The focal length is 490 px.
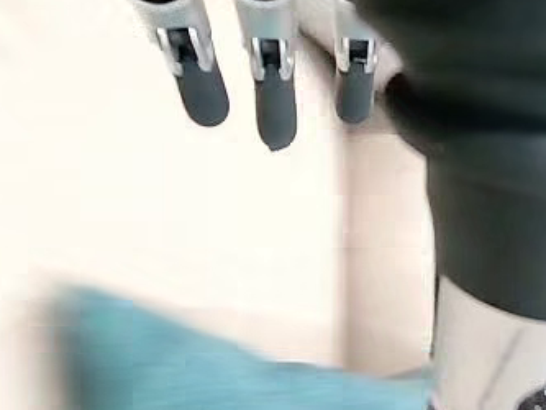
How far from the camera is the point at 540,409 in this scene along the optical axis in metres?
0.07

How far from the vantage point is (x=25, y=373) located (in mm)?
191

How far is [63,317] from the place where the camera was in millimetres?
207

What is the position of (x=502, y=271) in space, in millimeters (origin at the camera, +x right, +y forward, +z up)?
(30, 61, -9)

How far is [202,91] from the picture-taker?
0.17 metres

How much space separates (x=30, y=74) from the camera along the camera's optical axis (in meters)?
0.22

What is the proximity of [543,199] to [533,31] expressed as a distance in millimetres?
18

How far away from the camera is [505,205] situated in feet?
0.18

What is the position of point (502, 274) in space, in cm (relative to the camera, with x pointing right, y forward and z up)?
(3.0, 6.1, -0.9)

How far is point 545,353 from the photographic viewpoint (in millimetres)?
65

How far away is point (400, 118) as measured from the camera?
0.207ft

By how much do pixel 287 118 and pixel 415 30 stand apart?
12.4 cm

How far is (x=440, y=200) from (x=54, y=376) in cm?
18.1

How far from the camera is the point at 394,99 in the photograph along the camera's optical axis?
0.210ft

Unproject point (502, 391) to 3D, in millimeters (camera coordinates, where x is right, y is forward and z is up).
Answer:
(36, 72, -29)

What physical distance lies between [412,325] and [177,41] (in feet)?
1.46
